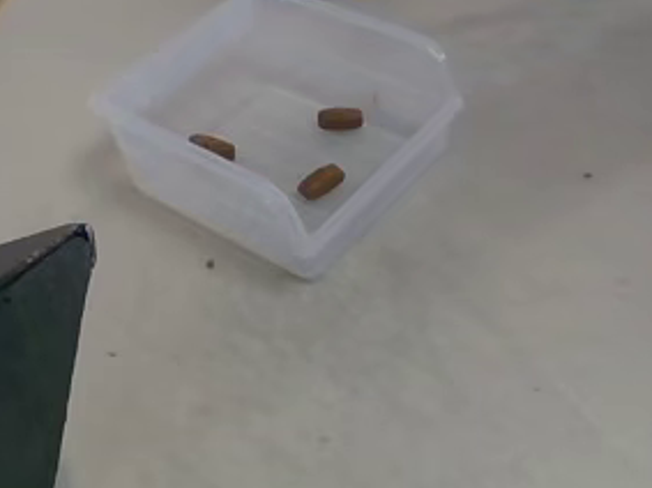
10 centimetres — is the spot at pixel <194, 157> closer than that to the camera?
no
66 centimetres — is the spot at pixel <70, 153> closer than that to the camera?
yes
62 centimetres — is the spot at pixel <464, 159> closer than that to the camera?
yes
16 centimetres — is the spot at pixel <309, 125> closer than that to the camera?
no
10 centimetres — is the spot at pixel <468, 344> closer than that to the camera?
no
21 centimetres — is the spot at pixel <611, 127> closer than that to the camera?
no
